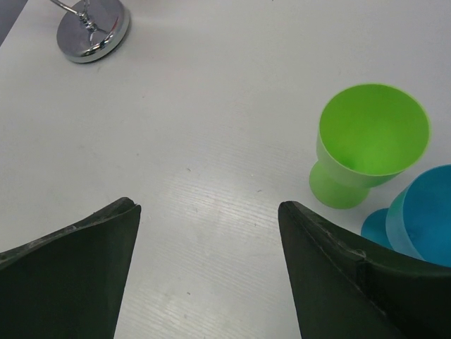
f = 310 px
Does the green cup at [373, 137] appear on the right-hand side relative to the gripper? (Y/N)

Y

Relative to the gripper, how far over to the left or right is the blue cup at [446, 222]?

22.2 centimetres right

what depth is the blue cup at [446, 222] at

28.2 centimetres

How far is the green cup at [373, 137] from me, looking through this camera?

29.3 centimetres

